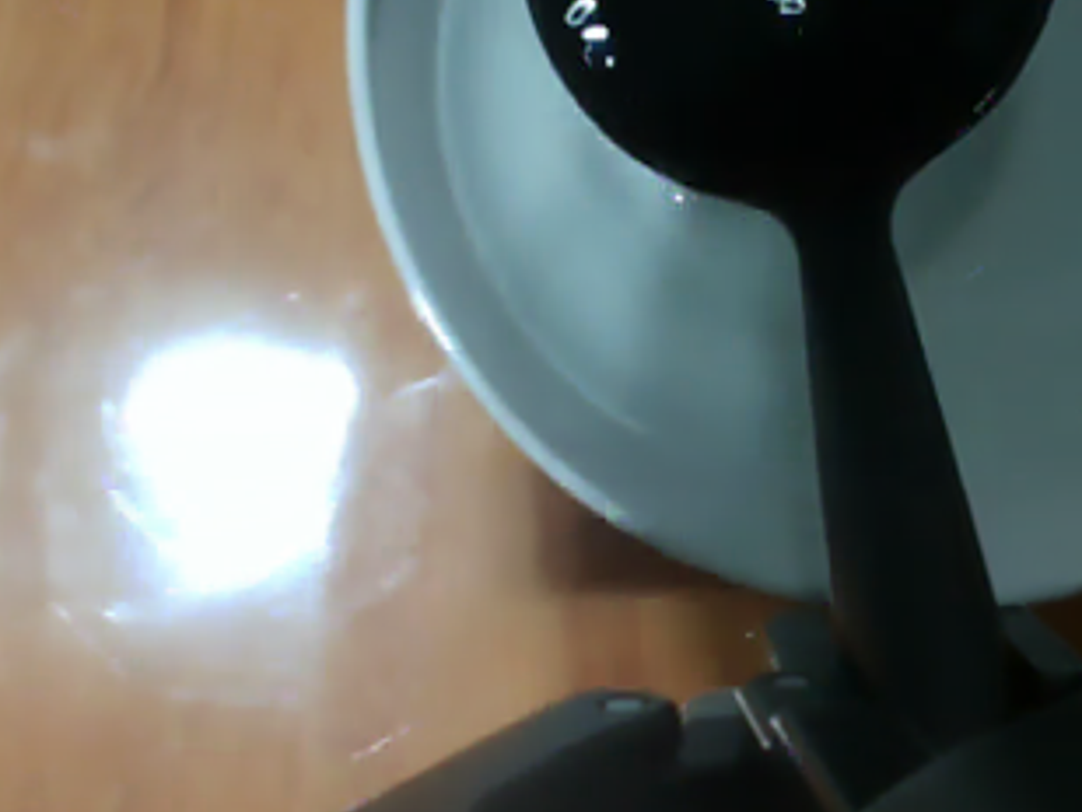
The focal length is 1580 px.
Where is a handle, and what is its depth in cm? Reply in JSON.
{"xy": [912, 593], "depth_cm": 15.6}
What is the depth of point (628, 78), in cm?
23.2
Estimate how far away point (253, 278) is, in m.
0.31
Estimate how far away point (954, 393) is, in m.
0.31
